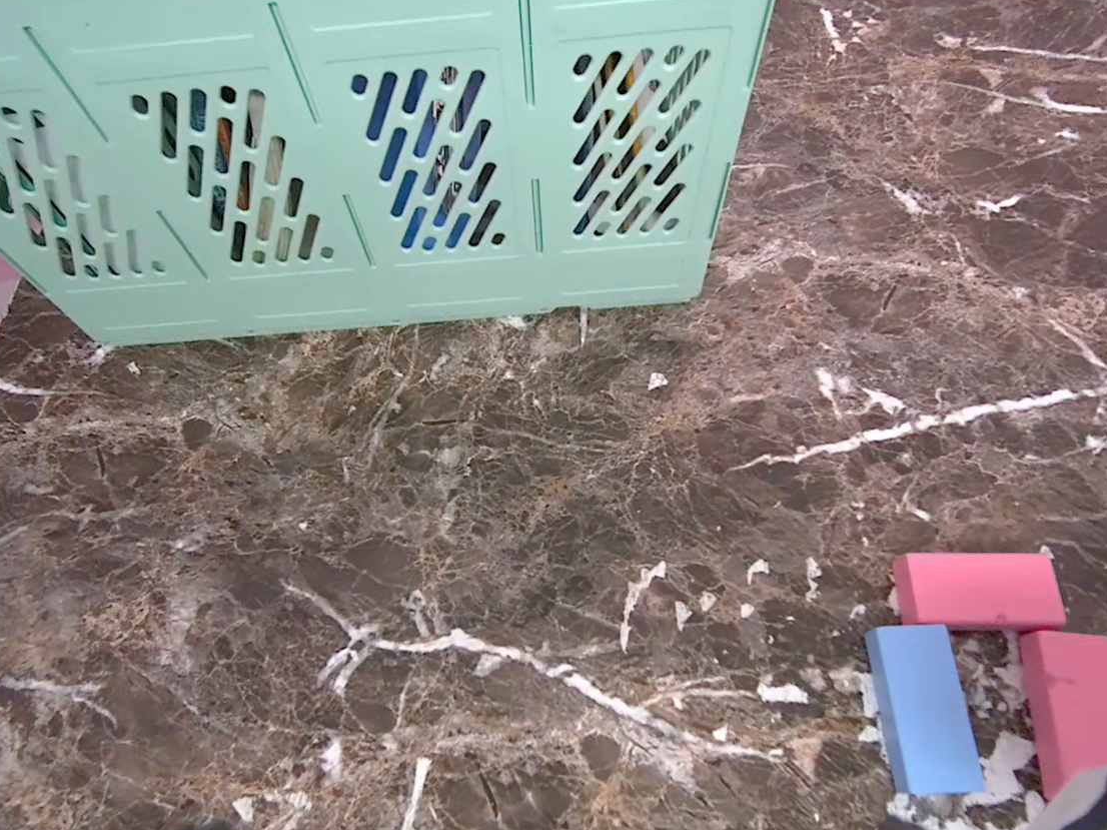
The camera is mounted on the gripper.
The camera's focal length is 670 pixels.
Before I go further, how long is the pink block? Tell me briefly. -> Maybe 6.6 cm.
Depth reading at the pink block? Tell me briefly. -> I'd say 28.3 cm.
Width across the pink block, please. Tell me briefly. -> It measures about 3.0 cm.
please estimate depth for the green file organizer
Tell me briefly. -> Maybe 26.0 cm.
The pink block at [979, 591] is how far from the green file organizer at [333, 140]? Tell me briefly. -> That's roughly 31.4 cm.
